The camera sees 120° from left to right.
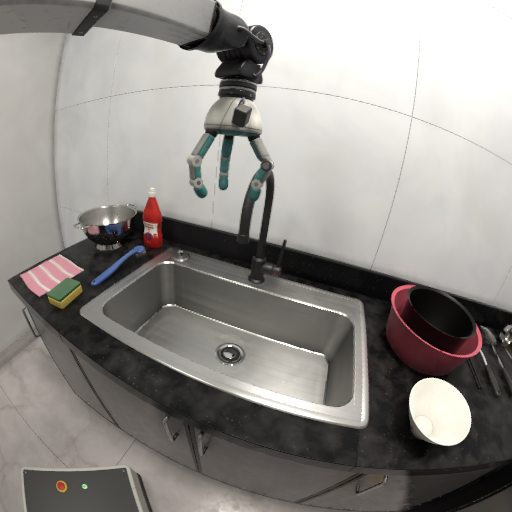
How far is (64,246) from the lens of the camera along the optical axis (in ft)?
4.275

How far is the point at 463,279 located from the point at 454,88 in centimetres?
64.1

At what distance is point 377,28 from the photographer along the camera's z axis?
43.5 centimetres

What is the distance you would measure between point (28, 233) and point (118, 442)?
1256 mm

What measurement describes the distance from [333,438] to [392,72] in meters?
0.910

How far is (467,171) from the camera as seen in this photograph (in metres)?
0.521

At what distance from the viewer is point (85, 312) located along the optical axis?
0.504 m

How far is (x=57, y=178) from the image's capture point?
108.6 centimetres

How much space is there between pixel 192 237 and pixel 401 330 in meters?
0.757

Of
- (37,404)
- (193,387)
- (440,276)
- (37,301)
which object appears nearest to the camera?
(193,387)

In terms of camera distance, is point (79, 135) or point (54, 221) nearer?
point (79, 135)

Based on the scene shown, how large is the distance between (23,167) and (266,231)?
1398mm

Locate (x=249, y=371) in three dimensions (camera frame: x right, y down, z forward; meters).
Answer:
(-0.019, 0.332, 0.648)

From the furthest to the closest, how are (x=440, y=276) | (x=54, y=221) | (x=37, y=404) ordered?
(x=54, y=221) → (x=37, y=404) → (x=440, y=276)

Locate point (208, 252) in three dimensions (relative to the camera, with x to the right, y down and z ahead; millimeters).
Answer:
(-178, -13, 900)

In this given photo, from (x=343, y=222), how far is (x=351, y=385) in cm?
47.9

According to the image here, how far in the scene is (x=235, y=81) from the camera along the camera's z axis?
29.2 centimetres

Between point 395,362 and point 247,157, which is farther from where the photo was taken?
point 247,157

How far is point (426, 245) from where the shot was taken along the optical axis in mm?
658

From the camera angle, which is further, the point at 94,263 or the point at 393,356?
the point at 94,263

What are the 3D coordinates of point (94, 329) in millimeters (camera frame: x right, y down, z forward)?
(-381, 173, 470)

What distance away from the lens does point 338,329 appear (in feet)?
2.252

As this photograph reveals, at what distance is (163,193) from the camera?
888 millimetres
